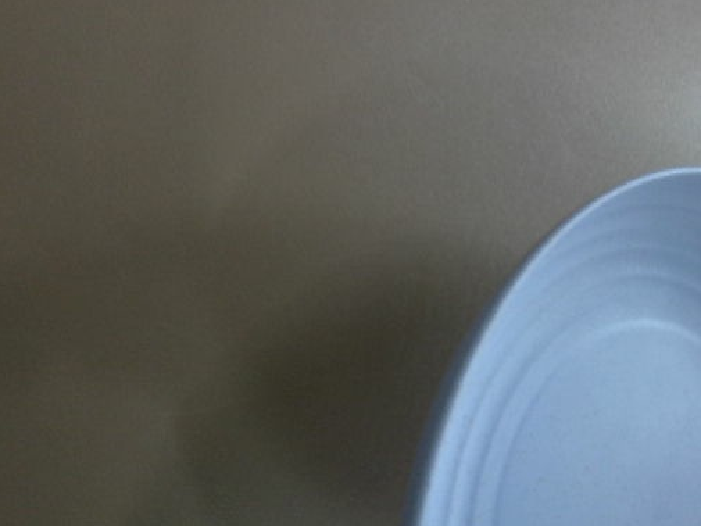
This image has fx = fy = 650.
How far is the point at (160,269) from the point at (440,10) (centimetres)? Round it.
Answer: Looks like 13 centimeters.
How far from the camera would you say the point at (17,392) is (centimetres)? Round it.
Answer: The point at (17,392) sits about 18 centimeters away.
Not the pixel distance, the real one: how far is the point at (17,392) from the point at (361,278) (centimetres)? Round it.
Answer: Just about 11 centimeters.
What is the distance between the camera and the point at (650,6) (centimetres)? Round it.
Answer: Roughly 26 centimeters from the viewpoint.
What depth does the camera see the point at (322,231) at (centimetres)? Round it.
Answer: About 21 centimeters from the camera.
need distance the point at (274,175) to the point at (650,6)
I need it in centimetres. Round it.
Answer: Straight line: 17 centimeters.
